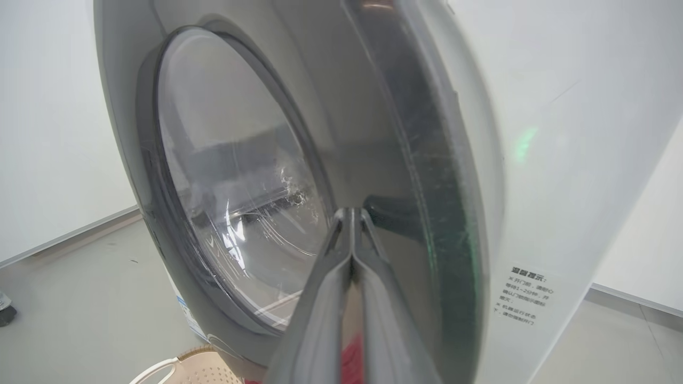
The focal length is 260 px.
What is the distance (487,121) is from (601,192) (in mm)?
59

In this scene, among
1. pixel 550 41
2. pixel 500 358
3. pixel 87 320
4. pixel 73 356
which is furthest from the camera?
pixel 87 320

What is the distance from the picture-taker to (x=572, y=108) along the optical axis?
4.31 inches

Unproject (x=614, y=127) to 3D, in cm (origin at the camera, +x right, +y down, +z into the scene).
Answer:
(11.4, -2.7, 10.4)

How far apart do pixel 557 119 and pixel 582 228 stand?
0.183 feet

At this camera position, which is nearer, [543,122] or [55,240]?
[543,122]

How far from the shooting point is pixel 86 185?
84.0cm

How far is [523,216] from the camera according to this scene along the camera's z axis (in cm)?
13.6

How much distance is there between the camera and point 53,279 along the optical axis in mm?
665

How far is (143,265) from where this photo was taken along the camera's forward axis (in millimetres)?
743

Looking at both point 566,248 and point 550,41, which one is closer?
point 550,41

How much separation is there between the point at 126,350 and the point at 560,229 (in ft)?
2.452

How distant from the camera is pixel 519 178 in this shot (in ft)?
0.427

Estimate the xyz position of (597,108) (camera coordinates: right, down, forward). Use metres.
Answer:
(0.107, -0.035, 0.105)

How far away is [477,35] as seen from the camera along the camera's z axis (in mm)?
117

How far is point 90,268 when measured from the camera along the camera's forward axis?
716mm

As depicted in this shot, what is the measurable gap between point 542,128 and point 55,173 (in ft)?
3.812
